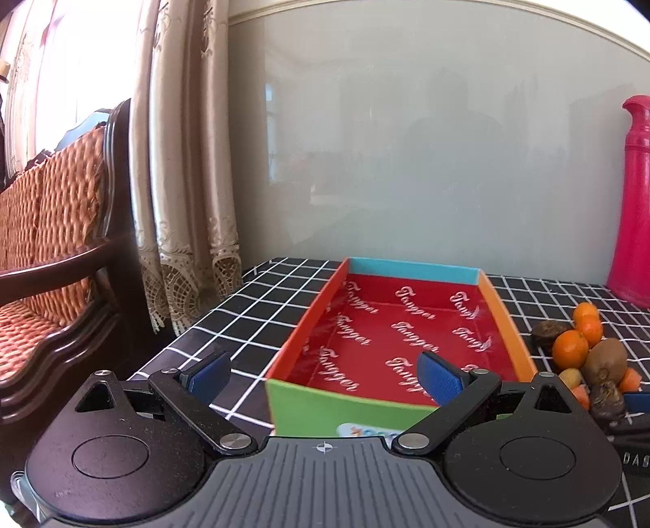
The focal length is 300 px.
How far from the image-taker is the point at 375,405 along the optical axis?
5.72 inches

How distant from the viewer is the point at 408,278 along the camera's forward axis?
0.36 m

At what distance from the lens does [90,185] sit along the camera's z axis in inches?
20.54

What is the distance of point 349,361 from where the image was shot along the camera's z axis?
0.27 meters

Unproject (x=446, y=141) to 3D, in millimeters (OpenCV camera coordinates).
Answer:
(214, -244, 464)

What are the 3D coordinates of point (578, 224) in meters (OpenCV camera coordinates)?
(0.487, -0.108, 0.423)

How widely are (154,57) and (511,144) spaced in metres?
0.67

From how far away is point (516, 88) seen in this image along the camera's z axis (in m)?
0.38

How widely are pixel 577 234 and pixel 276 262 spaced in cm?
58.9

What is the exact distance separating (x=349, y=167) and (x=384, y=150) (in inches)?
2.87

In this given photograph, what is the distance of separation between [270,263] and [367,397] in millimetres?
363

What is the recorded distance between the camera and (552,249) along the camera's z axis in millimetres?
458

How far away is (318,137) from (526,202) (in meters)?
0.41

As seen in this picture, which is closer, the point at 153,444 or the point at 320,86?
the point at 153,444

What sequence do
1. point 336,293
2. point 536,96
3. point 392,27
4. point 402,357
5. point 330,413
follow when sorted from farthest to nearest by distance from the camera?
1. point 392,27
2. point 536,96
3. point 336,293
4. point 402,357
5. point 330,413

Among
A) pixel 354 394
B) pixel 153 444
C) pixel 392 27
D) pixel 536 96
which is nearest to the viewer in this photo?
pixel 153 444

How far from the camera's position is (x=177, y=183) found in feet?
1.60

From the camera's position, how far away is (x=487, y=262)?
0.51m

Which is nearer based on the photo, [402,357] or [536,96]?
[402,357]

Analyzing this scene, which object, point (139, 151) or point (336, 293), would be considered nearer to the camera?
point (336, 293)

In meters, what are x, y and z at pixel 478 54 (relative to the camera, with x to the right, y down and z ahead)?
(0.277, -0.408, 0.379)

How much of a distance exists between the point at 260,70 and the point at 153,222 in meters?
0.37

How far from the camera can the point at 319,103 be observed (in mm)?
503
